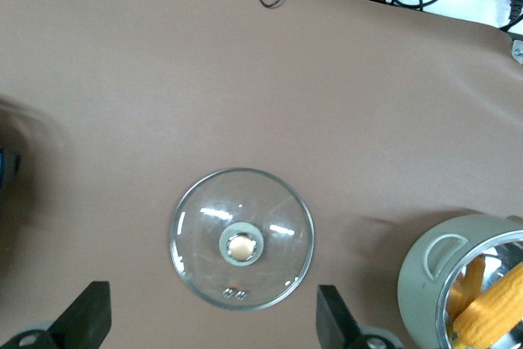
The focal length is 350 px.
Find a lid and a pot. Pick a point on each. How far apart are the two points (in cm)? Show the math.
Lid: pixel (206, 221), depth ≈ 59.3 cm
Pot: pixel (429, 284), depth ≈ 47.4 cm
Difference in the image plane ≈ 32.0 cm
Depth difference = 59.3 − 47.4 = 11.9 cm
Total distance = √(difference in the image plane² + depth difference²) = √(32.0² + 11.9²) = 34.1 cm
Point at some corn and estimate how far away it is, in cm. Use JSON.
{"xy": [491, 307], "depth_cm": 49.0}
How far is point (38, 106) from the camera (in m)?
0.605
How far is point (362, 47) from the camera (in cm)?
59.0
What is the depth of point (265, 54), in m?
0.595
